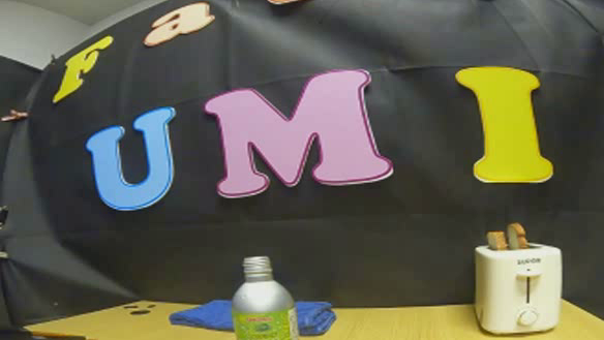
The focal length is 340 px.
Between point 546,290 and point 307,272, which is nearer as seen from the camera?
point 546,290

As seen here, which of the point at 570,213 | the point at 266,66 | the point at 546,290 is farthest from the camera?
the point at 266,66

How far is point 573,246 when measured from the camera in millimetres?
474

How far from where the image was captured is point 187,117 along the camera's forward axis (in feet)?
2.31

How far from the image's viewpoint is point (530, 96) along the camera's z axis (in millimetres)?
536

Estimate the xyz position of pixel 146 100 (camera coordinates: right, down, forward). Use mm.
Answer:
(-375, -215, 736)

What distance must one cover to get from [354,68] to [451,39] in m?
0.23

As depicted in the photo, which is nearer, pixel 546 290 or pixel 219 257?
pixel 546 290

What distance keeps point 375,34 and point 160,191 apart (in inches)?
23.87

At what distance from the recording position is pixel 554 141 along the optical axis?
51.4 centimetres

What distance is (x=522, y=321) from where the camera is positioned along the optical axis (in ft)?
1.04

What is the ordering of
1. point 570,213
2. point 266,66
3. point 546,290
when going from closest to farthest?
point 546,290 < point 570,213 < point 266,66

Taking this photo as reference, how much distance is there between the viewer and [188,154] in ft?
2.28

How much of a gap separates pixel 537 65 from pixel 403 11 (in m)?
0.31

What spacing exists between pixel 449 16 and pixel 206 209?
2.375 ft

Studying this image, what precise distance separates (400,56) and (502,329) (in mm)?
575

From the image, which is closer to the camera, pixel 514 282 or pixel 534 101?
pixel 514 282

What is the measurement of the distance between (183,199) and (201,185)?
56 mm

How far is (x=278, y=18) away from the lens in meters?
0.69

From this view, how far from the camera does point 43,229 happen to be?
609 mm

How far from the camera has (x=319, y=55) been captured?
65.3 centimetres

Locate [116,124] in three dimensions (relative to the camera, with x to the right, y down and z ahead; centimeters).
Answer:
(-44.5, -15.3, 70.9)

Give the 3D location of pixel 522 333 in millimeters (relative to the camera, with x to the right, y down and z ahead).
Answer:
(312, 230, 322)
